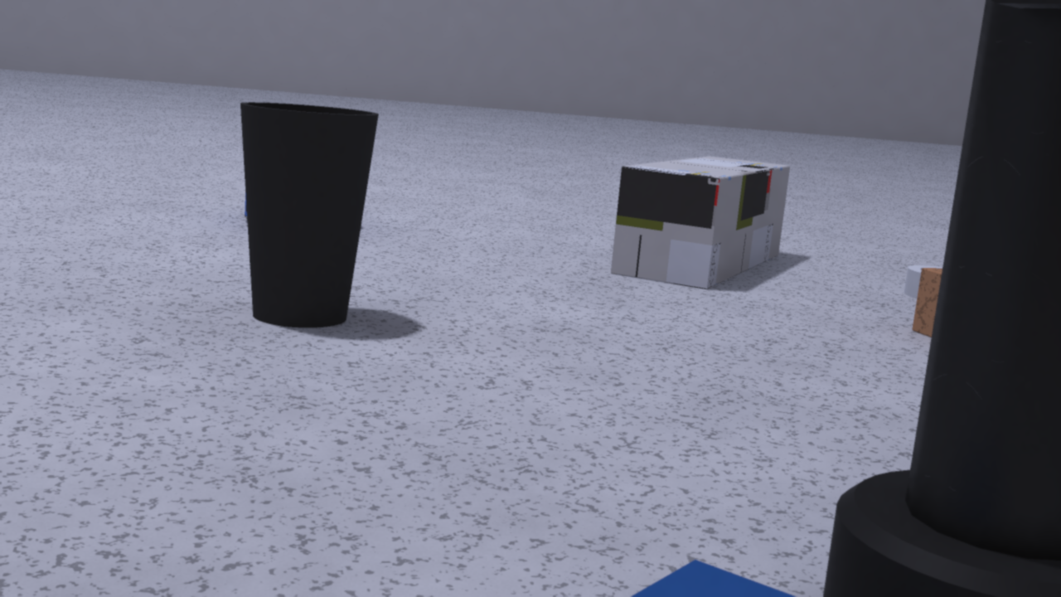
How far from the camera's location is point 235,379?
19.16 inches

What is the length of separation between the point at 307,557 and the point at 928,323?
0.487 metres

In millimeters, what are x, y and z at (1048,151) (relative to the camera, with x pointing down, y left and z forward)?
(-33, -117, 262)

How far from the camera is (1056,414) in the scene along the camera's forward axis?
270 mm

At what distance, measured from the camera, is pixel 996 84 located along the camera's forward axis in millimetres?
272

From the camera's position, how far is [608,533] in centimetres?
35.9

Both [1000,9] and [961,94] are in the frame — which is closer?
[1000,9]

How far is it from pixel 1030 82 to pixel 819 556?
160 mm

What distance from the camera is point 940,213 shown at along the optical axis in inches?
58.08

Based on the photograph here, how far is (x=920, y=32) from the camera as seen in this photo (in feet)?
12.239

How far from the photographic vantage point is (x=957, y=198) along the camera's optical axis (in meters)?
0.289

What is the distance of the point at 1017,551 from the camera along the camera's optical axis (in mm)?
278

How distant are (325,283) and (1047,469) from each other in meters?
0.386

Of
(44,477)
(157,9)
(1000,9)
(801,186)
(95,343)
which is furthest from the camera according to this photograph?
(157,9)

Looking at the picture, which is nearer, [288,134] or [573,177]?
[288,134]

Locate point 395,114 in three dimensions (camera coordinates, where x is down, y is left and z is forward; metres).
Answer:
(-0.428, 0.313, 2.683)

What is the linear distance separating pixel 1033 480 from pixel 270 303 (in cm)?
40.0
